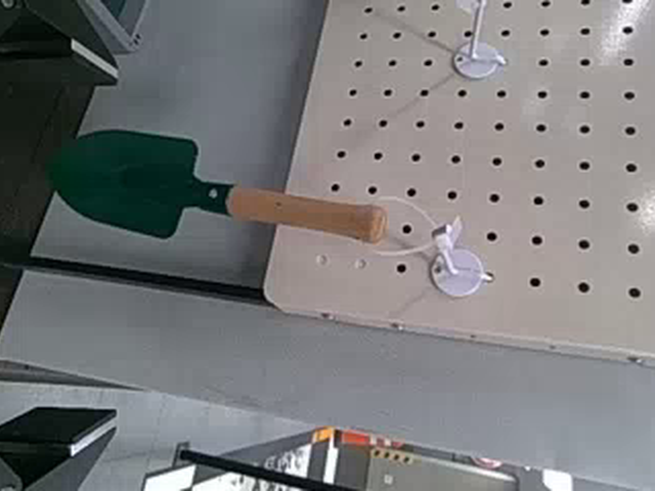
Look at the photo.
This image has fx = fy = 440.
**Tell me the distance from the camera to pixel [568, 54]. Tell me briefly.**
The camera's distance to pixel [568, 54] comes out to 0.332 meters.

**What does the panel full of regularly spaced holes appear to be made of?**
Painted metal, apparently.

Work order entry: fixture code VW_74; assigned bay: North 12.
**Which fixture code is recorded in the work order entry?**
The recorded fixture code is VW_74.

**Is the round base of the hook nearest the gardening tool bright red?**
No, it is white.

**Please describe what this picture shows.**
A green trowel with a wooden handle hangs by a loop of cord from a white hook on a light-coloured perforated board, with dark gripper parts visible at the left edge.

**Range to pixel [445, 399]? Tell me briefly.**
The range from the camera to pixel [445, 399] is 0.302 meters.

